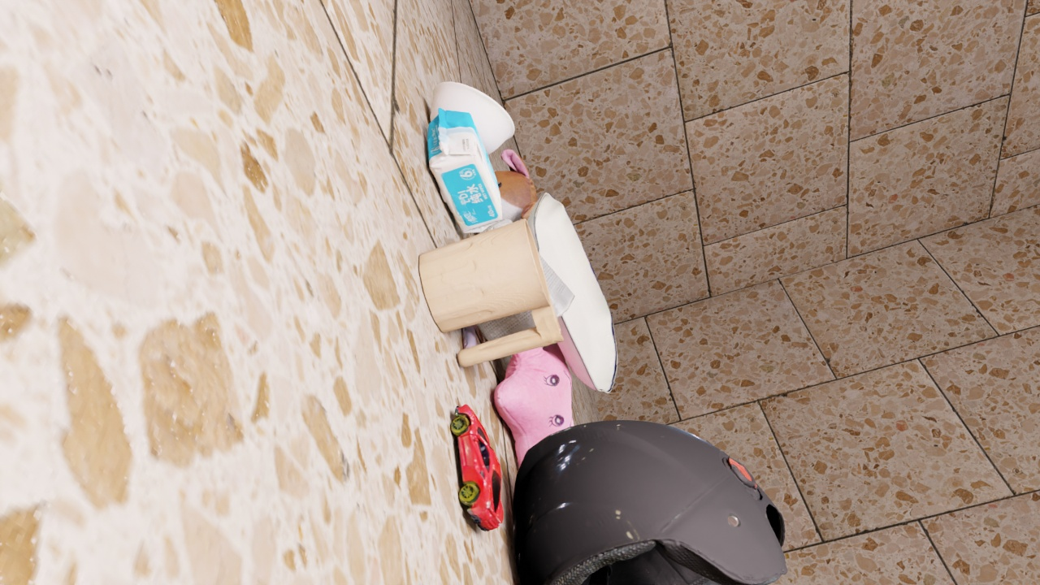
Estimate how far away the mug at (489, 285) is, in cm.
69.9
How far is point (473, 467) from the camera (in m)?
0.600
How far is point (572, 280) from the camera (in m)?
0.908
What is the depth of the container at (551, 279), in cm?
78.1
